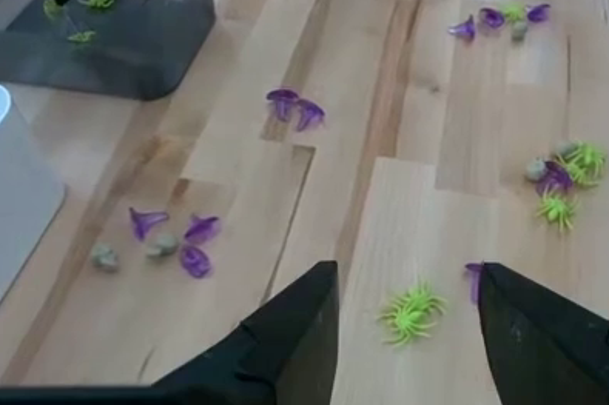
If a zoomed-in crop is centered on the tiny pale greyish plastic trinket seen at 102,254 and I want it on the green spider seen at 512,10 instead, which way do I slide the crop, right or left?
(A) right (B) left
(A)
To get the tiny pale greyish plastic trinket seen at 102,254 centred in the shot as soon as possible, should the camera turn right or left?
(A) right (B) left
(B)
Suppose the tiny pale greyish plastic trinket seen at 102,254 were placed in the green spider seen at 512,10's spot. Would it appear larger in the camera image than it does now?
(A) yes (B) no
(B)
